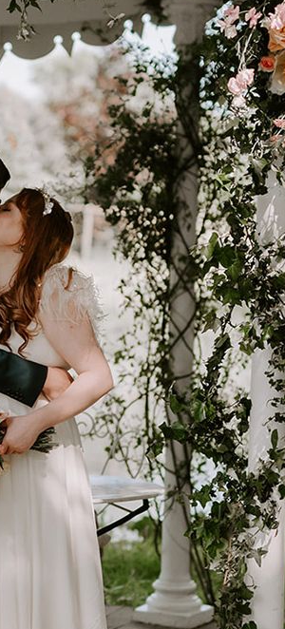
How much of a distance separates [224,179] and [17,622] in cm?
139

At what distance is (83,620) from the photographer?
3.66 meters

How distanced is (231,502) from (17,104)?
12413 millimetres

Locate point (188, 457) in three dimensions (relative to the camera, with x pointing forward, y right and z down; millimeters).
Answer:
(5997, 221, 687)

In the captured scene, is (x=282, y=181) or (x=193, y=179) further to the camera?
(x=193, y=179)

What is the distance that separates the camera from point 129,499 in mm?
4601

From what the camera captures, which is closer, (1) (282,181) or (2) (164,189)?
(1) (282,181)

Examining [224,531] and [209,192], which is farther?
[209,192]

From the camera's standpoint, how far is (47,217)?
3732mm

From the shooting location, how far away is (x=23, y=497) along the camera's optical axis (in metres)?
3.60

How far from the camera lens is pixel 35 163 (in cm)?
1538

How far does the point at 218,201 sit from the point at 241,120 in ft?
8.98

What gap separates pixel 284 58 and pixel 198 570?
3356 millimetres

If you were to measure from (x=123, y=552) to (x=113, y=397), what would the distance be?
1.66 meters

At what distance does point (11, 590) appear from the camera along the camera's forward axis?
3536mm

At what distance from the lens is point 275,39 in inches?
135

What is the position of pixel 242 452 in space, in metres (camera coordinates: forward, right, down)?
(3.99, 0.32, 0.44)

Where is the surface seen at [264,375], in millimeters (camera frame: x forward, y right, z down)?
(3745, 365, 184)

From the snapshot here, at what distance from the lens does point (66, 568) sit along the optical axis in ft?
11.8

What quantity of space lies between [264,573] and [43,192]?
1325 mm

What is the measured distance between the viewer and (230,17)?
3471mm
